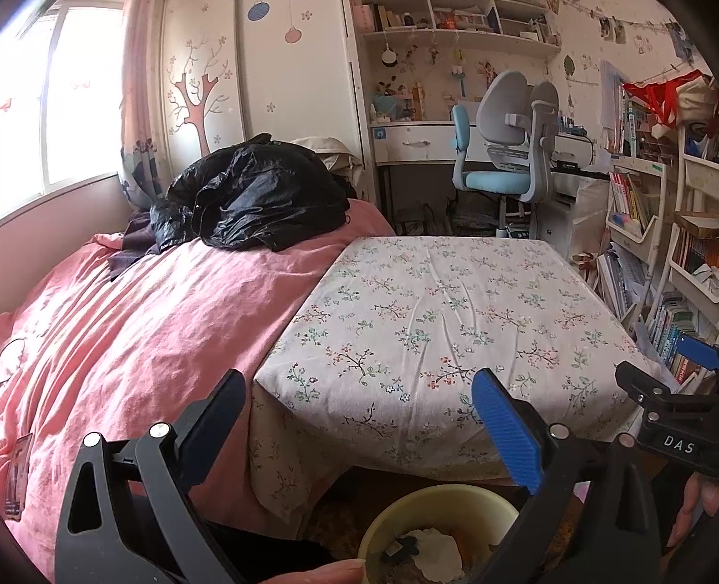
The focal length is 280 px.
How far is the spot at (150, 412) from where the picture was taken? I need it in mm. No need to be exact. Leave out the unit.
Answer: 201
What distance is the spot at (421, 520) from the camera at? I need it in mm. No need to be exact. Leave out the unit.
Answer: 356
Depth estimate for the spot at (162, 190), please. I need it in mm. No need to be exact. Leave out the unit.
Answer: 1169
